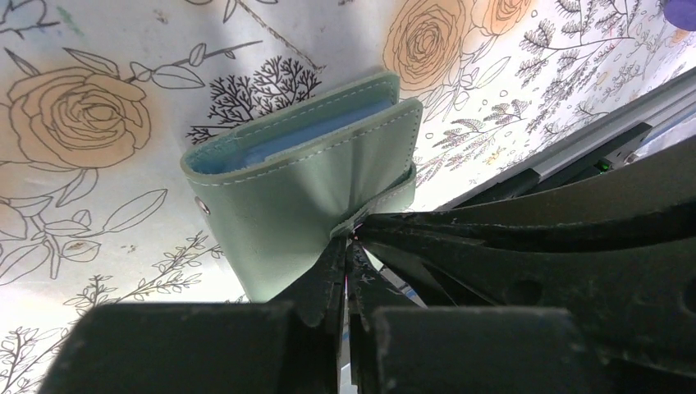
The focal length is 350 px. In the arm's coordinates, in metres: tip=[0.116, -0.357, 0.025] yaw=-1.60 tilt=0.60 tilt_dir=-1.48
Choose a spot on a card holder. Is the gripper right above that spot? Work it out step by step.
Card holder: pixel (310, 168)
Spot straight below the gripper: (324, 221)
Gap right in the image ≈ -0.014 m
Gap up in the image ≈ 0.052 m
Image right, in the arm's axes = (cos(yaw), sin(yaw)) = (cos(-1.60), sin(-1.60)) = (-0.029, -1.000)
Image up, in the arm's axes = (-sin(yaw), cos(yaw)) = (1.000, -0.029)
Move = gap right × image right + gap up × image up = -0.014 × (-0.029, -1.000) + 0.052 × (1.000, -0.029) = (0.052, 0.012) m
Target = tip + move = (0.116, -0.357) + (0.052, 0.012) = (0.168, -0.345) m
Distance to move = √(0.052² + 0.012²) = 0.053 m
Lined up (within 0.02 m)? 0.053 ≥ 0.02, so no
